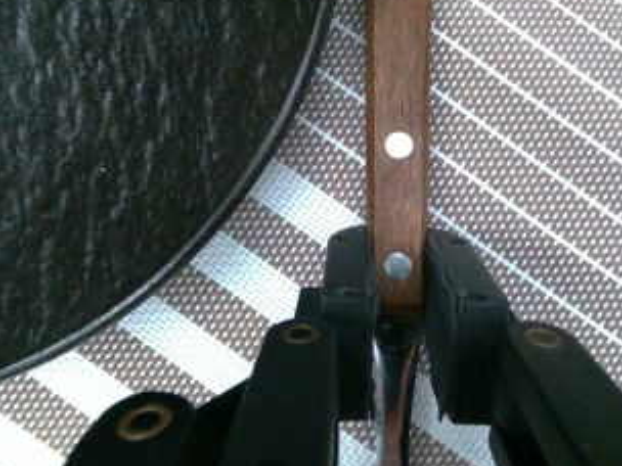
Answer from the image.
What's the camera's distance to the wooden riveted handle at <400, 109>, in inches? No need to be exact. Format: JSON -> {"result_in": 3}
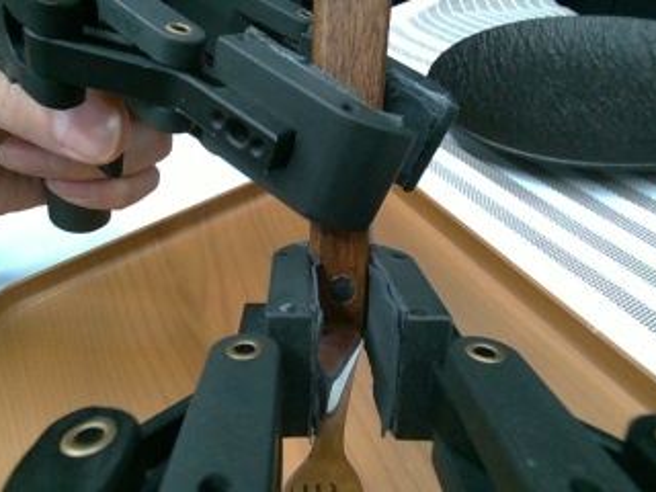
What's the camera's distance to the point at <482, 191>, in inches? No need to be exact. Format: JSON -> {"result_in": 11}
